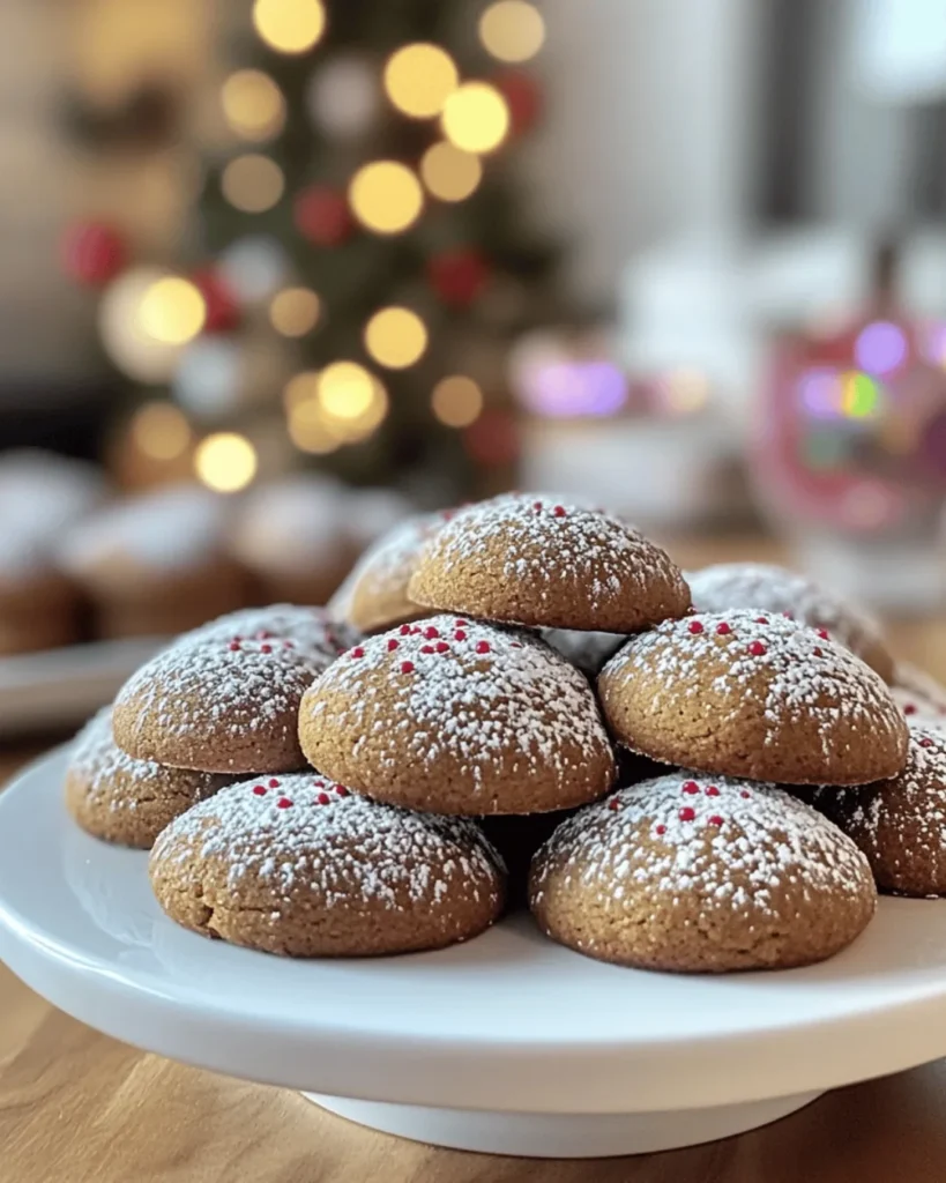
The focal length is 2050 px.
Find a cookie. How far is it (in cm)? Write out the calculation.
Pixel: (326, 872)
Endpoints: (153, 857), (503, 886)
Apparent span = √((503 − 153)² + (886 − 857)²) = 351 px
Actual span ≈ 6.4 cm
Distance = focal length × actual span ÷ apparent span = 2050 × 6.4 ÷ 351 = 37.4 cm
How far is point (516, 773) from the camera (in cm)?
37.9
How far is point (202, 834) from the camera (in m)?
0.383
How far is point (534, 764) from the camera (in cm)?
38.0
